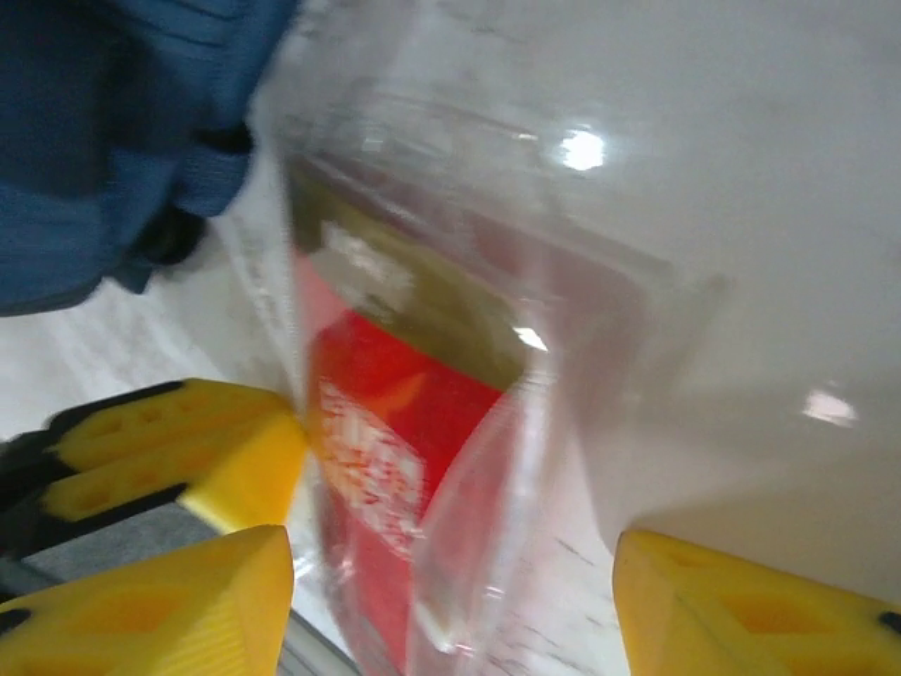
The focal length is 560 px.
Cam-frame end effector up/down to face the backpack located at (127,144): up
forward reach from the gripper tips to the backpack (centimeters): 4
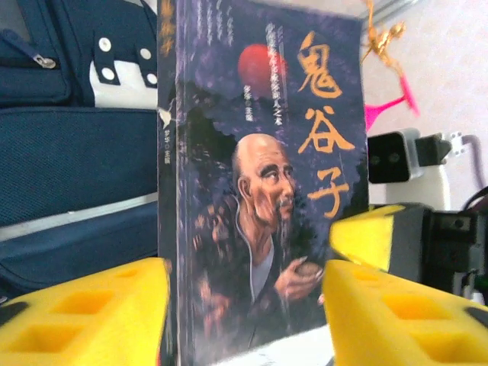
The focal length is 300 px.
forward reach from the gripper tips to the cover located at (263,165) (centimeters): 8
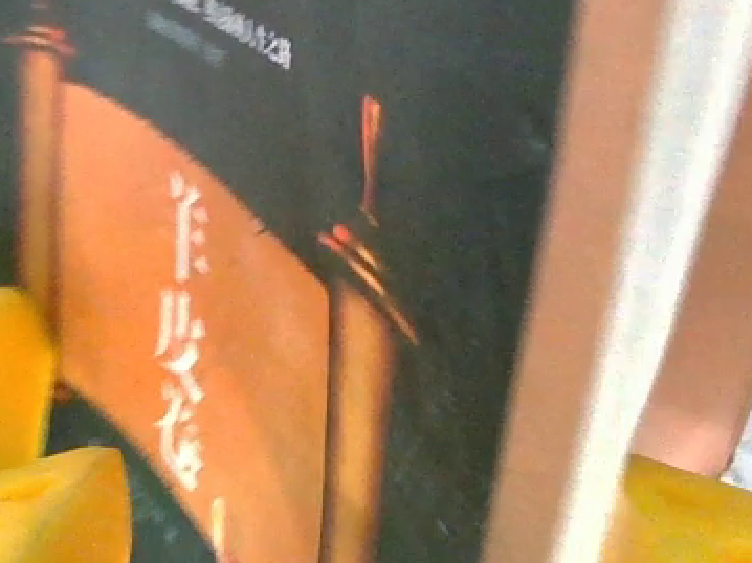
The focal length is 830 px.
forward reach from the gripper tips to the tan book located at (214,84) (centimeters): 3
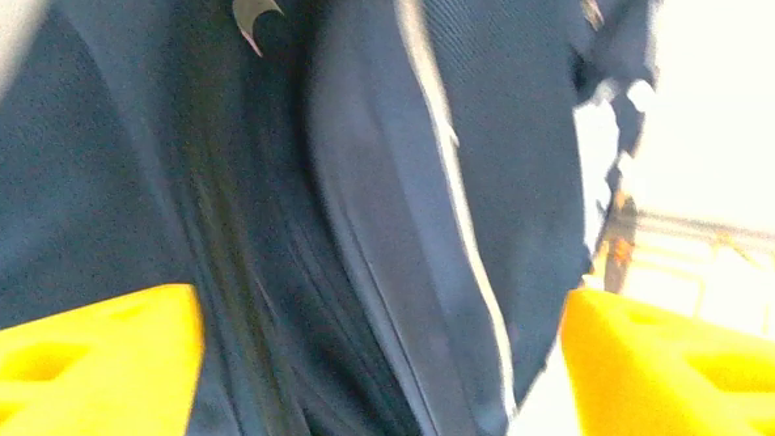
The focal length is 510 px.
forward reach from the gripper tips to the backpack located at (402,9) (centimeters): 8
